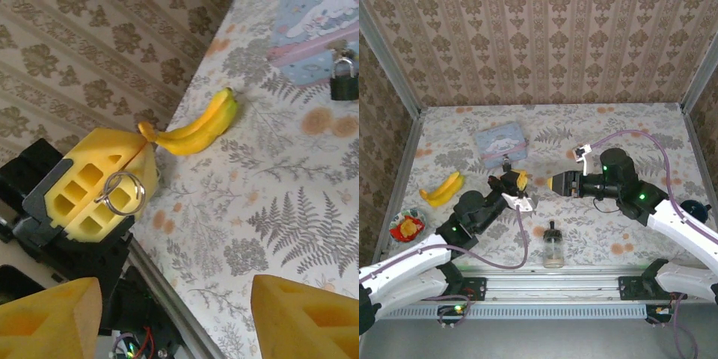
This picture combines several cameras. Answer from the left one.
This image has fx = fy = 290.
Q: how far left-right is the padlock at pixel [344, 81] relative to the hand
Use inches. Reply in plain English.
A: For the fingers to line up with the padlock at pixel [344, 81], the hand should shift 8.1 inches right.
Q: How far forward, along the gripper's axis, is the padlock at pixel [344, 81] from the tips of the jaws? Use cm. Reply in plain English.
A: The gripper's remaining advance to be level with the padlock at pixel [344, 81] is 29.0 centimeters.
